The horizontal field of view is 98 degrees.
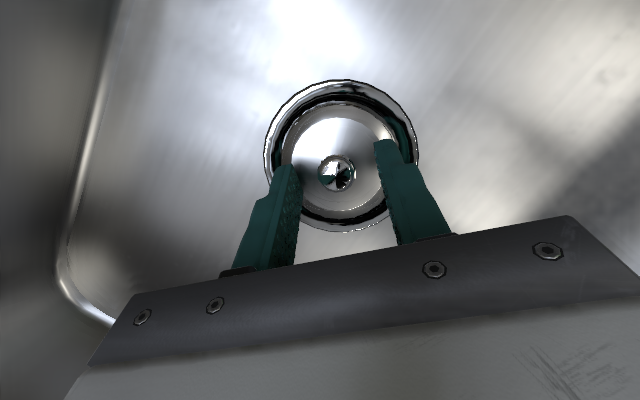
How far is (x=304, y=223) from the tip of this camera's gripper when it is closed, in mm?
49

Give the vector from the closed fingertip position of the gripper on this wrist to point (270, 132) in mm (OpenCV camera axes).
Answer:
(-38, -22, 11)

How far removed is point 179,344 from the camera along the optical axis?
0.061 meters

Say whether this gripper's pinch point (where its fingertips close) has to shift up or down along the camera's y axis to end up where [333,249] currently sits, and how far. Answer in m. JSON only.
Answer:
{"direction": "down", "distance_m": 0.050}

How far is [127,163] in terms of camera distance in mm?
181

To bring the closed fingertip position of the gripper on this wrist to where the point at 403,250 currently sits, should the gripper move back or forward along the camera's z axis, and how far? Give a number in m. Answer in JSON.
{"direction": "back", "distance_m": 0.088}

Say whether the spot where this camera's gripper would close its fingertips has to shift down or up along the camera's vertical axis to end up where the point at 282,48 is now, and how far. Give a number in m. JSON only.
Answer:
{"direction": "up", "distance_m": 0.063}

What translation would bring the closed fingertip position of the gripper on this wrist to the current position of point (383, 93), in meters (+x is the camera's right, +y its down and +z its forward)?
(0.025, -0.040, -0.003)

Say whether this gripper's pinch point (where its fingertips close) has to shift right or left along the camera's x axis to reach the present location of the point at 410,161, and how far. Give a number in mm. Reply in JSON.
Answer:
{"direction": "right", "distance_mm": 43}

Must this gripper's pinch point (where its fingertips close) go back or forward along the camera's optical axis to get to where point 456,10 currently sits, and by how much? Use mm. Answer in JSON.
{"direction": "back", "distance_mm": 18}

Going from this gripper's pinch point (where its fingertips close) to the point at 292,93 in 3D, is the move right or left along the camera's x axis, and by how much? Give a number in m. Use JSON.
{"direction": "left", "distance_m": 0.024}

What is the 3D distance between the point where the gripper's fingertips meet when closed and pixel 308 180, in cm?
2.1

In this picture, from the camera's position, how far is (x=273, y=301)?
0.205ft

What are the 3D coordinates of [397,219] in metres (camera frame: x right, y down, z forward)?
(0.025, 0.006, 0.091)

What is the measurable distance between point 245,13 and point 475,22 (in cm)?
11.4

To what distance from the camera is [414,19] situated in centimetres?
13.7

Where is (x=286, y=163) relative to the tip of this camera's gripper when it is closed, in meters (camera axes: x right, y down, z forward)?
(-0.028, -0.004, 0.012)

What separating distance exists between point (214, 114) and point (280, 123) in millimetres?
40

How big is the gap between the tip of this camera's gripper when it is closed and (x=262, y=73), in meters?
0.066

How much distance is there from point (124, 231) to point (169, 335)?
0.173 meters
